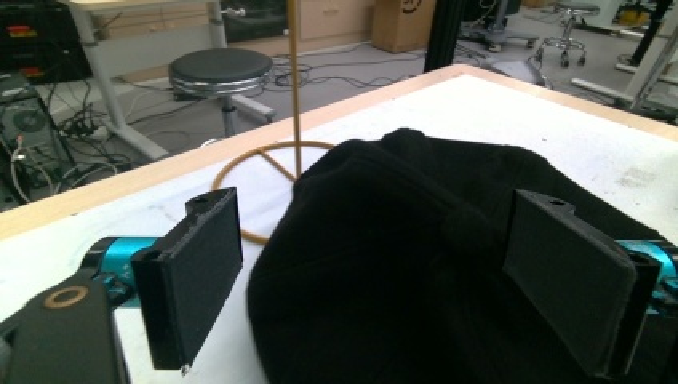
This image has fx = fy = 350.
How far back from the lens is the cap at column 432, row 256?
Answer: 0.142m
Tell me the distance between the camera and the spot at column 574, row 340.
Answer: 0.073m
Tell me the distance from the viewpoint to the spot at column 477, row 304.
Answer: 0.137m
